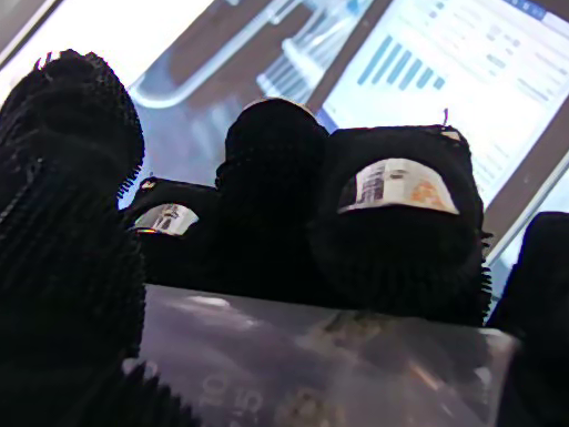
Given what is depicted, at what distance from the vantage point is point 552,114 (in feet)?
2.282

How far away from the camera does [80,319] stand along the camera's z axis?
0.228 ft

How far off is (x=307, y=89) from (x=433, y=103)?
0.208 metres

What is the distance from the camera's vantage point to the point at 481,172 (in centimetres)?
71.7

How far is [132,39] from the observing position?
4.116 ft

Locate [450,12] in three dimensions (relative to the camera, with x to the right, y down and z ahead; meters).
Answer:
(0.226, -0.274, 0.832)

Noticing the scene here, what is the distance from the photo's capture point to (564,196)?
0.651 m

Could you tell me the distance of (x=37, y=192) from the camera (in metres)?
0.076

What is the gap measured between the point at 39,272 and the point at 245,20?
1061mm

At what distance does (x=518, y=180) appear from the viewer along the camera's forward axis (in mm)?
687

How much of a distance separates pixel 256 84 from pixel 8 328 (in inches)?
37.39

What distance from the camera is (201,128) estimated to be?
1.014 meters

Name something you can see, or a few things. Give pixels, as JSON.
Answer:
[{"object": "tube", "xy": [327, 424]}]

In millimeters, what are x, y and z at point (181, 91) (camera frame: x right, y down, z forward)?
(-188, -222, 1088)
